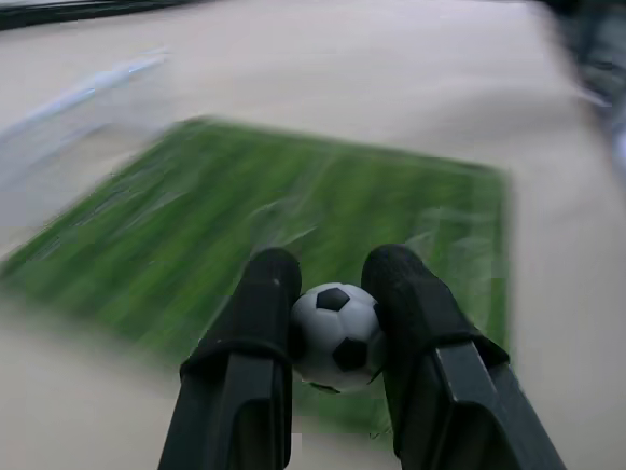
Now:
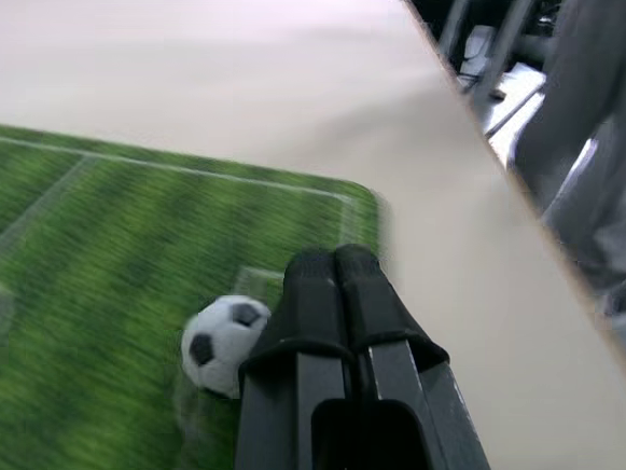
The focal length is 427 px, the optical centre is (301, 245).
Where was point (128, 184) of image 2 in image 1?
[362, 165]
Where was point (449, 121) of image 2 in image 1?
[577, 121]
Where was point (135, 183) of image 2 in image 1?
[365, 165]
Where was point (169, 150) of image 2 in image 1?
[379, 145]
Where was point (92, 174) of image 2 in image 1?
[338, 159]
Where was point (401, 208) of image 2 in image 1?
[538, 183]
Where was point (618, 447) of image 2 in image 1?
out of view
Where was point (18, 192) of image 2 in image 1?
[302, 169]
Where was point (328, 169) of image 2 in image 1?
[485, 157]
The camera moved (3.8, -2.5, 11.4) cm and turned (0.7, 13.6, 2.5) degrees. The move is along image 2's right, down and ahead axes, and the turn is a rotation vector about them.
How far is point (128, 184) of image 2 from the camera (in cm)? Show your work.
Same point in image 1: (362, 165)
Lens distortion: small
Corrected for the turn = (362, 165) rotated by (-0.7, -13.6, -2.5) degrees = (257, 170)
Disparity in x = 257 − 128 = 129 px
Pixels from centre = 257 − 301 = -44 px
Depth = (focal length × move right − pixels from centre × move ahead) ÷ disparity = (427 × 3.8 − (-44) × 11.4) ÷ 129 = (1622.6 − (-501.6)) ÷ 129 = 2124.2 ÷ 129 = 16.5 cm
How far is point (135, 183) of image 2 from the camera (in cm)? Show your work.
Same point in image 1: (365, 165)
Lens distortion: small
Corrected for the turn = (365, 165) rotated by (-0.7, -13.6, -2.5) degrees = (260, 170)
Disparity in x = 260 − 135 = 125 px
Pixels from centre = 260 − 301 = -41 px
Depth = (focal length × move right − pixels from centre × move ahead) ÷ disparity = (427 × 3.8 − (-41) × 11.4) ÷ 125 = (1622.6 − (-467.4)) ÷ 125 = 2090 ÷ 125 = 16.7 cm
